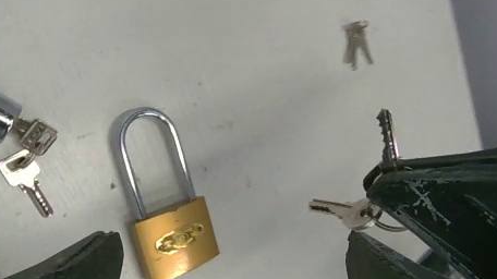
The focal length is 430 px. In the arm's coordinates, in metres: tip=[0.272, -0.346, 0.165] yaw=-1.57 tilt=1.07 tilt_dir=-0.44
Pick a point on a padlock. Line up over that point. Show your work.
Padlock: pixel (173, 239)
Where the gripper would land: (89, 224)
Gap right in the image: about 0.052 m
Gap up in the image: about -0.010 m
Image right, in the arm's axes = (cos(yaw), sin(yaw)) = (cos(-1.57), sin(-1.57)) = (0.001, -1.000)
Image up, in the arm's axes = (-sin(yaw), cos(yaw)) = (1.000, 0.001)
Move = gap right * image right + gap up * image up = 0.052 * (0.001, -1.000) + (-0.010) * (1.000, 0.001) = (-0.010, -0.052) m
Goal = tip + move = (0.272, -0.346) + (-0.010, -0.052) = (0.262, -0.398) m
Distance to move = sqrt((-0.010)^2 + (-0.052)^2) = 0.053 m
Lined up before the move (within 0.02 m)? 0.053 >= 0.02, so no
